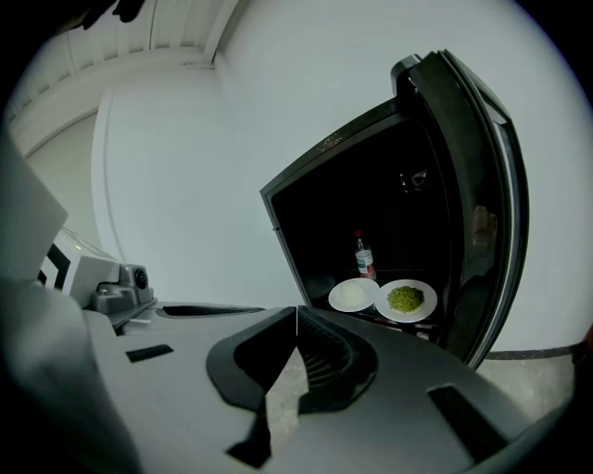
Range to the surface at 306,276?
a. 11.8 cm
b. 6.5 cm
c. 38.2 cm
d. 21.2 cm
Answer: c. 38.2 cm
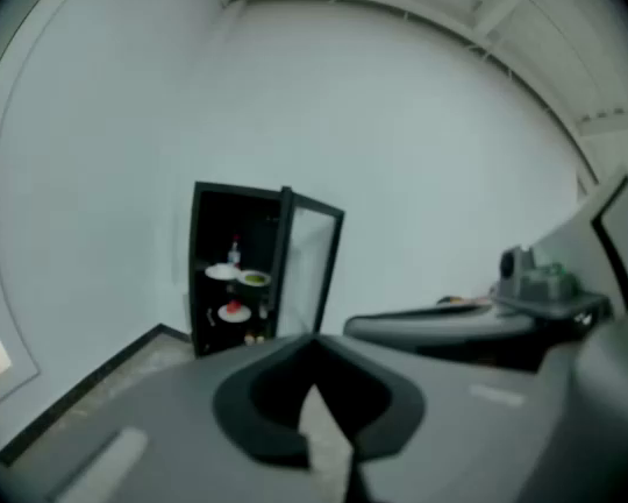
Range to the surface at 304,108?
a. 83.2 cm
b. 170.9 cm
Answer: a. 83.2 cm
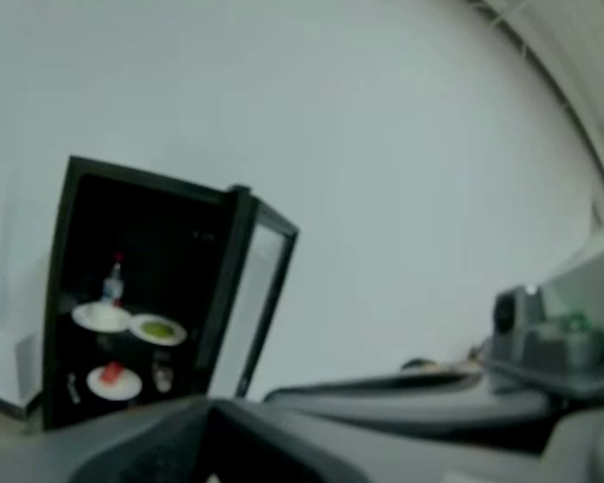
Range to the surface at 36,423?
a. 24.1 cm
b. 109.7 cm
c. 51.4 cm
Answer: c. 51.4 cm
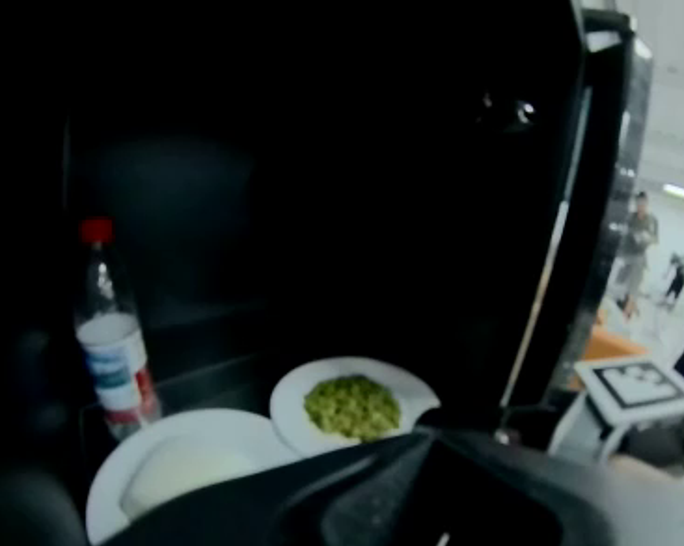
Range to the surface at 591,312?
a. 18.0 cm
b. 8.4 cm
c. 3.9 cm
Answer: a. 18.0 cm
